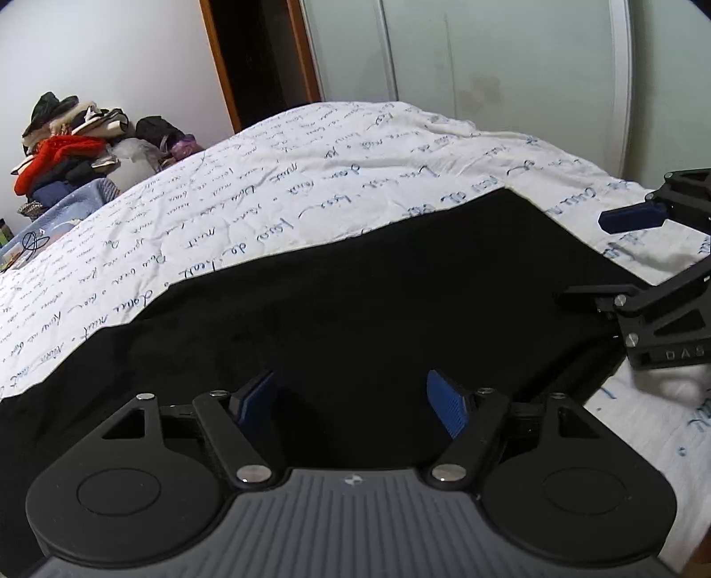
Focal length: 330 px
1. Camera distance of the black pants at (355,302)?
About 8.0 inches.
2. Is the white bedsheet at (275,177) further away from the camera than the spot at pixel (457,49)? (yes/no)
No.
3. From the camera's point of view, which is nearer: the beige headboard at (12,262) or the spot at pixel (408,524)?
Not visible.
